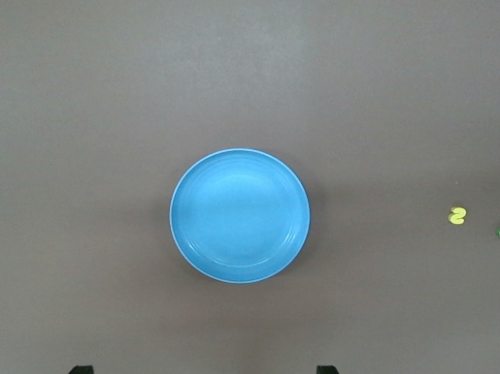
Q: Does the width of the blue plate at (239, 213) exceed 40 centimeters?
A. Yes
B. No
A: B.
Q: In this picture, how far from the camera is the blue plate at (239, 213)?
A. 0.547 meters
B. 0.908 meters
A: A.
